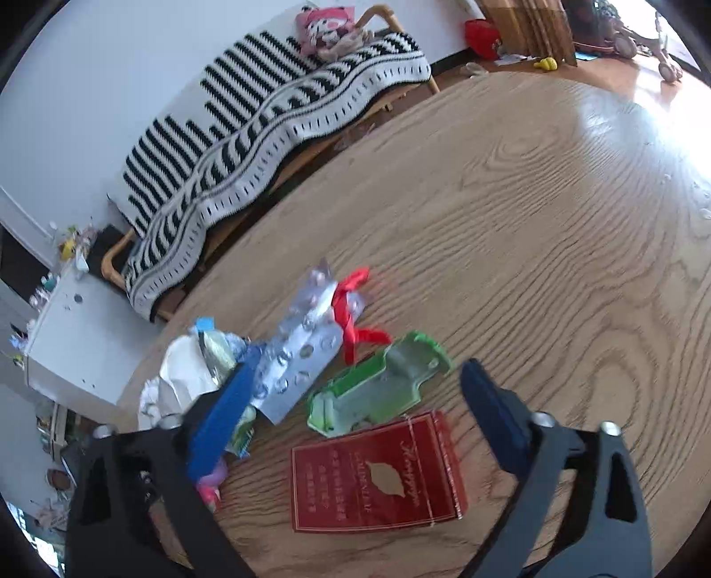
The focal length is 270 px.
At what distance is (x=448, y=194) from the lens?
20.5 centimetres

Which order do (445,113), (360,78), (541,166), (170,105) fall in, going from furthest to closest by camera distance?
(170,105)
(360,78)
(445,113)
(541,166)

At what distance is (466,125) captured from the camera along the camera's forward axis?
0.790 feet

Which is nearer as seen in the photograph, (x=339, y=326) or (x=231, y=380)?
(x=231, y=380)

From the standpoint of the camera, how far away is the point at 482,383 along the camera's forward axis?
3.50 inches

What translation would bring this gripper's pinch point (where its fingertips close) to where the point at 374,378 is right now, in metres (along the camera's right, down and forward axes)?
(0.008, 0.010, 0.012)

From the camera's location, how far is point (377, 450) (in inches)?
4.40

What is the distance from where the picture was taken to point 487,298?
0.148 m

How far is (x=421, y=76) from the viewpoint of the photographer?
0.784 meters

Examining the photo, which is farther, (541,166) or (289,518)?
(541,166)

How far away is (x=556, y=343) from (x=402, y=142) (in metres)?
0.267

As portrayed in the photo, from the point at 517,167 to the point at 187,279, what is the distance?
3.795ft

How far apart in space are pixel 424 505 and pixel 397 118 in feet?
1.351

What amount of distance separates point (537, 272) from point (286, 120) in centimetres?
91.4

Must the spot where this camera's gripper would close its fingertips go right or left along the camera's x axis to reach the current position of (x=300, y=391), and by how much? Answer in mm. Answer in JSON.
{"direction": "left", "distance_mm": 38}

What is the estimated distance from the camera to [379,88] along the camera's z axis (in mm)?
781

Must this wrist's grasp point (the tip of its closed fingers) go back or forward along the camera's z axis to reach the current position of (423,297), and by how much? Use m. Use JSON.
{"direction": "forward", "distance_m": 0.043}

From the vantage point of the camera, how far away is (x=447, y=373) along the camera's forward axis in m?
0.139

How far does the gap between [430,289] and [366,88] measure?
0.932 m

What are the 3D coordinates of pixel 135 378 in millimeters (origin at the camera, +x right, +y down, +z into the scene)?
(-463, 181, 405)

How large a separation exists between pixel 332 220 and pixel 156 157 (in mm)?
1467

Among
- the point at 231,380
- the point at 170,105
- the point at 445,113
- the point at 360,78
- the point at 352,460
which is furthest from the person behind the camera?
the point at 170,105

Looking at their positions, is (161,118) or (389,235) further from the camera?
(161,118)

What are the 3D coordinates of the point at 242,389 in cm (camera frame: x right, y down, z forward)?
(-4.7, 4.0, 9.9)

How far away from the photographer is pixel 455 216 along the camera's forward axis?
0.190 m

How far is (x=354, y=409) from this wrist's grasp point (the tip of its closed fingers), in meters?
0.031

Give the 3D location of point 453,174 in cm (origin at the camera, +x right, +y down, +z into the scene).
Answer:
(8.4, -10.2, 21.3)
